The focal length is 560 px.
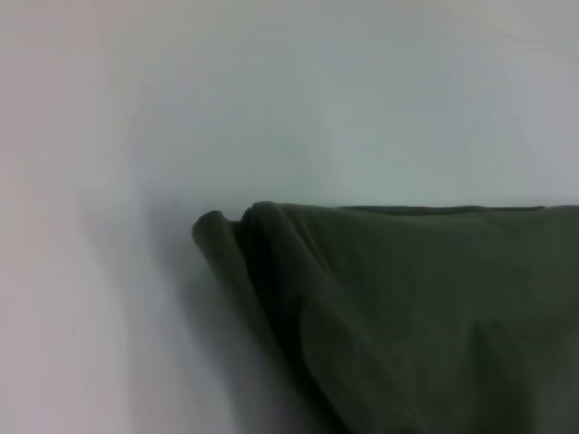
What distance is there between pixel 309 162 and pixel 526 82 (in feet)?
0.89

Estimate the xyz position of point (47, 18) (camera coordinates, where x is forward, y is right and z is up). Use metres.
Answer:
(0.240, -0.102, 0.084)

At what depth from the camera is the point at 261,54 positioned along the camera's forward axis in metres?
0.30

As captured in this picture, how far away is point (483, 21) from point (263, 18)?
24.3 centimetres

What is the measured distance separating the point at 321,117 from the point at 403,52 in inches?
4.45

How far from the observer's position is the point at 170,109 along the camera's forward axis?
0.25 meters

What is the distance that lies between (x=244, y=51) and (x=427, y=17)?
192mm

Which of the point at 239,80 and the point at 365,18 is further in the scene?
the point at 365,18

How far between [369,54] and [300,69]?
67 millimetres

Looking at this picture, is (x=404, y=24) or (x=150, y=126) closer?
(x=150, y=126)

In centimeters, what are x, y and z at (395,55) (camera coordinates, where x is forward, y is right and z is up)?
(37.4, 7.0, 10.6)

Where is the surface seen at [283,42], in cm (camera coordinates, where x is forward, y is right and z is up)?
(31.6, -0.3, 9.7)

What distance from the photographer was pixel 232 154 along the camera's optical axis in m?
0.26

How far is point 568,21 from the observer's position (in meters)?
0.60

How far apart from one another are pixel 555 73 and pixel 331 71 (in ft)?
0.92

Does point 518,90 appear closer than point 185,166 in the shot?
No

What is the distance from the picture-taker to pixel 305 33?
0.33 metres

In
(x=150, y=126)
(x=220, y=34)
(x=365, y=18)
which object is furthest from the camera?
(x=365, y=18)

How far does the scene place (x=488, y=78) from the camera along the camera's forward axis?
43.0 centimetres

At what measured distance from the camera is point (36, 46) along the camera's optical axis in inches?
9.12

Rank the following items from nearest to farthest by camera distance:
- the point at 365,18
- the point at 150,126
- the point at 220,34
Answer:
1. the point at 150,126
2. the point at 220,34
3. the point at 365,18

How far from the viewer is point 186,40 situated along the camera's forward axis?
0.905 feet

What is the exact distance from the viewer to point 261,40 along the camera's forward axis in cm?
30.6
